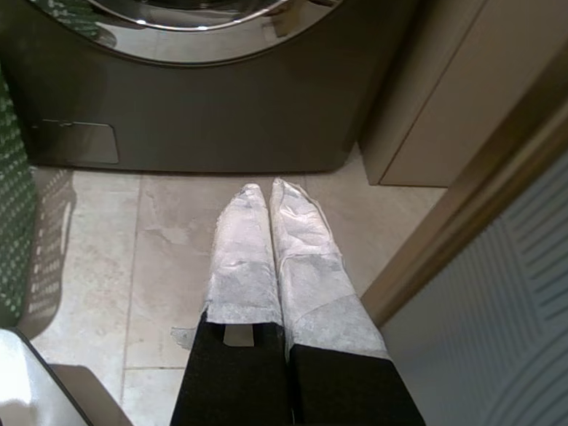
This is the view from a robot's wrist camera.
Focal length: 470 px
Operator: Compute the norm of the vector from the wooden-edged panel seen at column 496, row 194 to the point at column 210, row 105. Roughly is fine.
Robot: About 20 inches
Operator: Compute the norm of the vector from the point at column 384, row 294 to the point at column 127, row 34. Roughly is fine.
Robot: About 20 inches
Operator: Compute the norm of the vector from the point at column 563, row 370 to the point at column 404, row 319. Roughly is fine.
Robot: About 11 inches
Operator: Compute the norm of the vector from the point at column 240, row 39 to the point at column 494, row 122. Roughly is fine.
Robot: About 19 inches
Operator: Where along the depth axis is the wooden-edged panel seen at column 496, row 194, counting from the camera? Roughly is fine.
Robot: About 16 inches
